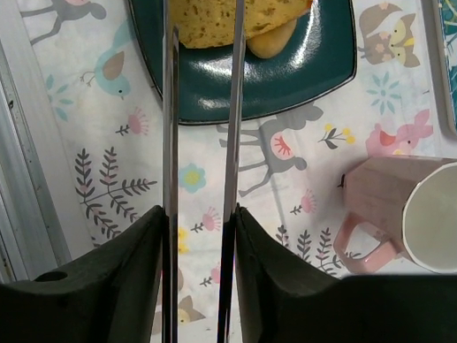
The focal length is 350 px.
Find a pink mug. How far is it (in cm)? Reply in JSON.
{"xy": [430, 206], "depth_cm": 26.1}
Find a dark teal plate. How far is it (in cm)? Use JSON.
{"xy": [315, 64], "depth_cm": 30.3}
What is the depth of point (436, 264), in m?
0.247
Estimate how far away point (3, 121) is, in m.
0.294
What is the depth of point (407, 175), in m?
0.249
